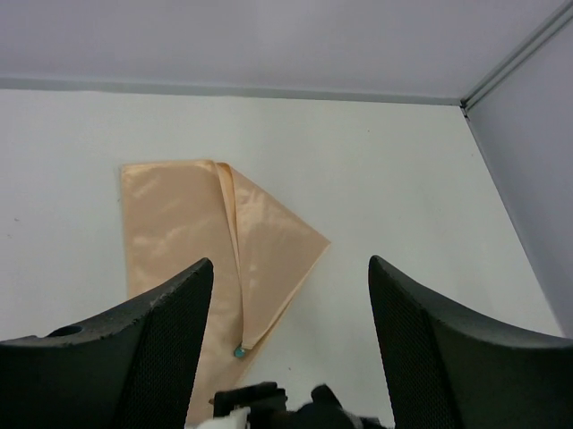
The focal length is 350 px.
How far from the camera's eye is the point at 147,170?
0.560 m

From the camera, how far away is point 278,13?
0.552 meters

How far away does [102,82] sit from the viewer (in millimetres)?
599

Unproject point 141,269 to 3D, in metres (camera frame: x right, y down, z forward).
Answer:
(-0.216, 0.076, 0.502)

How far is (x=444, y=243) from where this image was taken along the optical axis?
685 millimetres

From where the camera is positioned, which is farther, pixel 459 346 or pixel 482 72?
pixel 482 72

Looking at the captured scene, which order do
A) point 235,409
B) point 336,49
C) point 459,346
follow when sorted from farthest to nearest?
point 336,49 → point 235,409 → point 459,346

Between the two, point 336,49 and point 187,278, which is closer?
point 187,278

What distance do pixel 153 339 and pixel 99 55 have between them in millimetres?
611

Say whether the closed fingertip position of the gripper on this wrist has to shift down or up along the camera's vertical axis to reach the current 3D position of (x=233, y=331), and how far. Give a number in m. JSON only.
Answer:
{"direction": "down", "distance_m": 0.147}

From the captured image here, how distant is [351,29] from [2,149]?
587mm

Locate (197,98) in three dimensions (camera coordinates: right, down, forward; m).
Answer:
(-0.173, -0.217, 0.644)

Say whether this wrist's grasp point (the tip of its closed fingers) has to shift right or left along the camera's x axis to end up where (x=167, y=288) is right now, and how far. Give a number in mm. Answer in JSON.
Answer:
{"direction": "left", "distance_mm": 36}

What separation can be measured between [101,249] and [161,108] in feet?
0.879

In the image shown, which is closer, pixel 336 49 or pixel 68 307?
pixel 68 307

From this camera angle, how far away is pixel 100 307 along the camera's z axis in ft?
1.538

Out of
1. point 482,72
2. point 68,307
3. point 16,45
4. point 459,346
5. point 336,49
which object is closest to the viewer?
point 459,346

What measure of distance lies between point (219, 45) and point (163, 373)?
0.599 metres

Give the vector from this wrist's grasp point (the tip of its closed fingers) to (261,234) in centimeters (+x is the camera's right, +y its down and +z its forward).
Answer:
(-4.7, 1.1, 42.6)

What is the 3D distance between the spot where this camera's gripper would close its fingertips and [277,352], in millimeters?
409

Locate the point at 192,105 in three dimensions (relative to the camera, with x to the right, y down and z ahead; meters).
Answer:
(-0.181, -0.202, 0.635)

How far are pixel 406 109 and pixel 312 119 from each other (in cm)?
24.8

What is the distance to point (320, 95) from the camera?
2.440 feet

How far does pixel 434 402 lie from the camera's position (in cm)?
7.9

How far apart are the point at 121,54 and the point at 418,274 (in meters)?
0.630

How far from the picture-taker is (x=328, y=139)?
697 mm

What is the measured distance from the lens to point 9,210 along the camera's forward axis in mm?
480
